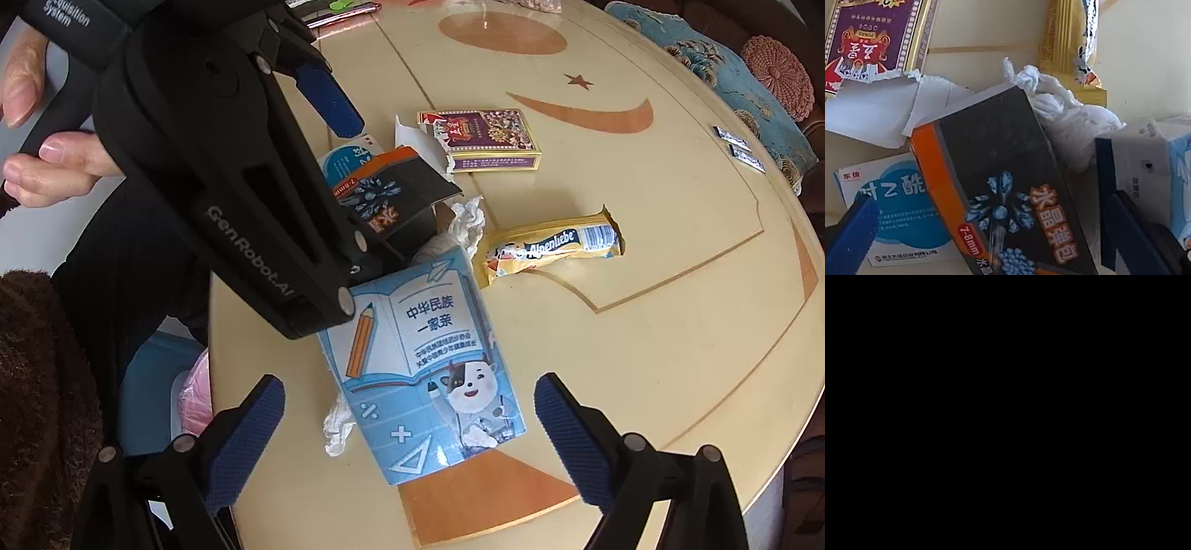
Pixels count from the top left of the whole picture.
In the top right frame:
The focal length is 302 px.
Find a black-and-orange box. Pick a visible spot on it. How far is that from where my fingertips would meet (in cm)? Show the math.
Where the fingertips would meet: at (994, 193), depth ≈ 13.1 cm
Black-and-orange box: at (1009, 192), depth ≈ 11.4 cm
Ahead = object depth − fingertip depth = 11.4 − 13.1 = -1.7 cm
Right of the fingertips ≈ 0.6 cm
Down from the fingertips ≈ -0.5 cm
Total distance = √(ahead² + right² + down²) = √((-1.7)² + 0.6² + (-0.5)²) = 1.9 cm
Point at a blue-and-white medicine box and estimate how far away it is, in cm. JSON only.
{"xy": [892, 212], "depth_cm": 14.3}
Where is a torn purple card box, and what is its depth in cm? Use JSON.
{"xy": [882, 21], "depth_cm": 14.4}
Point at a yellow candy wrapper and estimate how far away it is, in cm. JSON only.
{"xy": [1075, 7], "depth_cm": 13.5}
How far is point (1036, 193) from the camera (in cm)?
11.4
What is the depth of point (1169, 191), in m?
0.089
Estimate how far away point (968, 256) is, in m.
0.117
